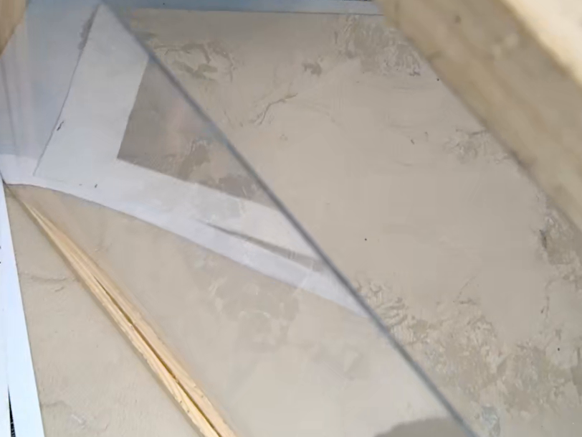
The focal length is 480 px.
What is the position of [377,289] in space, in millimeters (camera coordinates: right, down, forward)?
(75, 60, 449)

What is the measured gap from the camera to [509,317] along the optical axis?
0.505 meters

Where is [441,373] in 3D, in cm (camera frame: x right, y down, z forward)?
(13.1, 12.9, 44.8)

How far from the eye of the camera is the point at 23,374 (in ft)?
1.001

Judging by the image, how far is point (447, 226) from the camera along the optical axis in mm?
514

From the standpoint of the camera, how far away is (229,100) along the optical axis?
1.486ft

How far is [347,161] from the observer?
0.487 metres

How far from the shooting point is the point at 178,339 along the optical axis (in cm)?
33.6

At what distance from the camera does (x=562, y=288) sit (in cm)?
55.2

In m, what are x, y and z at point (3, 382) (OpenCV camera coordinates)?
(-0.188, 0.099, 0.298)

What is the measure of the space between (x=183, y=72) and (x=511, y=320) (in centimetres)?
39.4

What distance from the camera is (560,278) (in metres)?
0.556

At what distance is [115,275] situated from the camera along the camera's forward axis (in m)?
0.338
